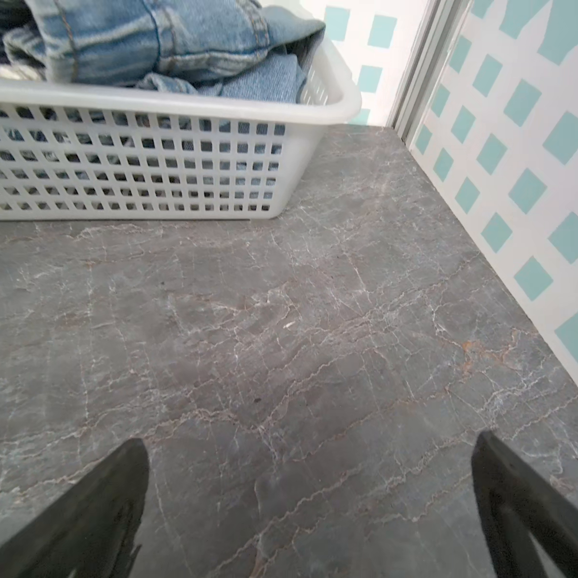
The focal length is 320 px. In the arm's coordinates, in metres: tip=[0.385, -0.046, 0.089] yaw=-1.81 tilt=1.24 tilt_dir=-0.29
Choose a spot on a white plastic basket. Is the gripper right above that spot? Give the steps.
White plastic basket: at (21, 149)
Where the gripper would land: (280, 525)
Gap right in the image ≈ -0.162 m
Gap up in the image ≈ 0.145 m
Image right, in the arm's axes = (cos(yaw), sin(yaw)) = (cos(-1.81), sin(-1.81)) = (-0.237, -0.972)
Image up, in the arm's axes = (-sin(yaw), cos(yaw)) = (0.972, -0.237)
Move = gap right · image right + gap up · image up = -0.162 · (-0.237, -0.972) + 0.145 · (0.972, -0.237) = (0.179, 0.123) m
New position = tip + move = (0.385, -0.046) + (0.179, 0.123) = (0.564, 0.077) m
Distance to move = √(0.179² + 0.123²) = 0.217 m
Lined up (within 0.02 m)? 0.217 ≥ 0.02, so no
